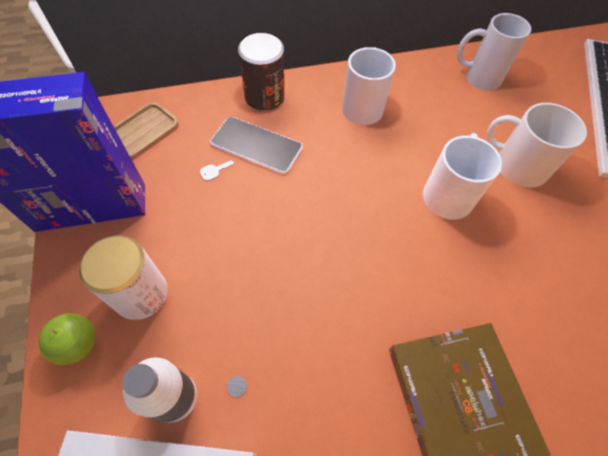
distance from camera to the mug at (534, 153)? (Unit: cm) Reply in plain English. The mug at (534, 153) appears at a camera distance of 61.4 cm.
distance from camera to the bottle at (159, 390)? (Unit: cm) Reply in plain English. The bottle at (159, 390) appears at a camera distance of 40.3 cm.
distance from camera to the box at (465, 396)? (Unit: cm) Reply in plain English. The box at (465, 396) appears at a camera distance of 48.8 cm.
distance from camera to the surface at (524, 424)? (Unit: cm) Reply in plain English. The surface at (524, 424) appears at a camera distance of 47.5 cm.
distance from camera to the surface at (146, 448)? (Unit: cm) Reply in plain English. The surface at (146, 448) appears at a camera distance of 43.2 cm.
distance from camera to the surface at (523, 161)? (Unit: cm) Reply in plain English. The surface at (523, 161) appears at a camera distance of 63.5 cm.
Find the distance between the surface at (538, 123) and the camera. (Unit: cm) Reply in plain English. Looking through the camera, the surface at (538, 123) is about 66.6 cm away.
Can you measure the box at (465, 396) to the bottle at (159, 390)? (Unit: cm) Reply in plain English. The distance of the box at (465, 396) from the bottle at (159, 390) is about 35.0 cm.
